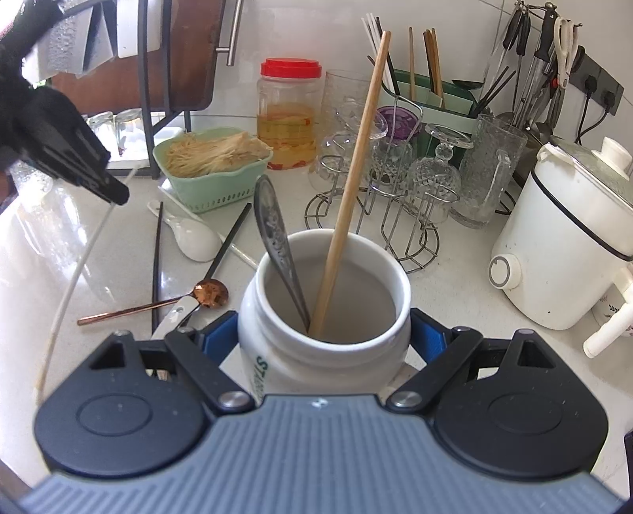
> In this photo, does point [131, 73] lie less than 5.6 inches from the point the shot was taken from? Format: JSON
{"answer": false}
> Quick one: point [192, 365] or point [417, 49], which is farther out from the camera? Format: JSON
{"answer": "point [417, 49]"}
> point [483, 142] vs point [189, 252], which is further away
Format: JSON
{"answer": "point [483, 142]"}
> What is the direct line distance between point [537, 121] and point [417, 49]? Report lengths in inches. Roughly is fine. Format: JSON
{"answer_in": 10}
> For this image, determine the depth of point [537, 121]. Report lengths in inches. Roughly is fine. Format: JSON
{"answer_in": 15}
